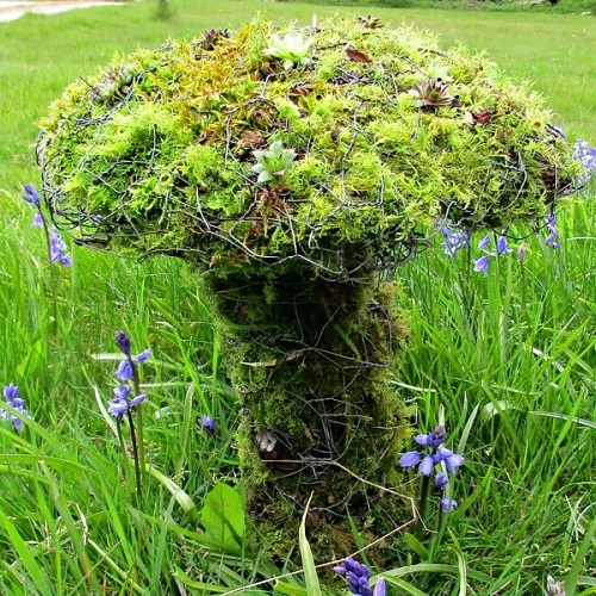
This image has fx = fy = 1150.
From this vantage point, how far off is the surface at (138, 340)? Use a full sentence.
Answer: The z-distance from the camera to the surface at (138, 340) is 1.269 metres.
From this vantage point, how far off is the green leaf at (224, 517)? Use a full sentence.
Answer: The z-distance from the camera to the green leaf at (224, 517) is 1.026 metres.
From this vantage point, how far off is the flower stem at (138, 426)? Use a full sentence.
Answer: The z-distance from the camera to the flower stem at (138, 426) is 0.971 metres.
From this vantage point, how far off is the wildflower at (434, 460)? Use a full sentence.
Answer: The z-distance from the camera to the wildflower at (434, 460) is 0.944 metres.
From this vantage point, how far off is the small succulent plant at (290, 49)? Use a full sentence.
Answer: The z-distance from the camera to the small succulent plant at (290, 49) is 0.924 metres.
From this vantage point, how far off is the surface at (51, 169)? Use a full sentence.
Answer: The z-distance from the camera to the surface at (51, 169) is 0.942 metres.
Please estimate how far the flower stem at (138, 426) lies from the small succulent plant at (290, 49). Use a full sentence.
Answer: Between the flower stem at (138, 426) and the small succulent plant at (290, 49), the distance is 0.336 metres.
